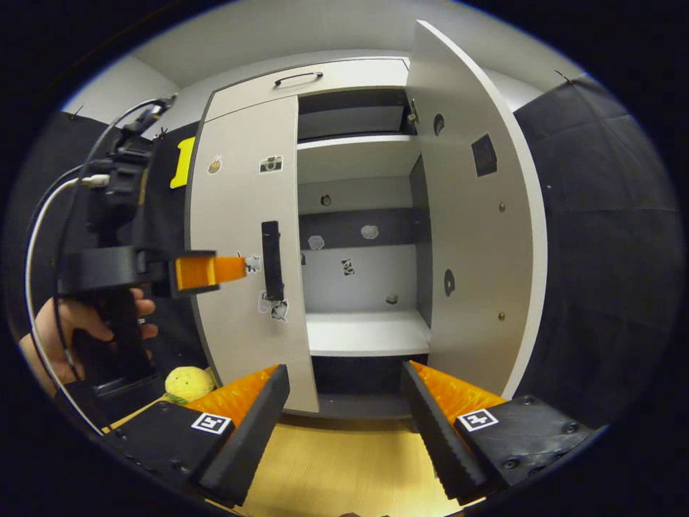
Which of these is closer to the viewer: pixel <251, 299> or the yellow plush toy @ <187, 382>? Pixel <251, 299>.
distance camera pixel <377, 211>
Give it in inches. 25.7 inches.
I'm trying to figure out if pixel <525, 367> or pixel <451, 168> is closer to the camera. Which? Pixel <525, 367>.
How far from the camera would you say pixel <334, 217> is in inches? 26.5 inches.
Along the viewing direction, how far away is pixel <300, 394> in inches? 16.4 inches.
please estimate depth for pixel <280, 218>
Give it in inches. 15.4 inches.
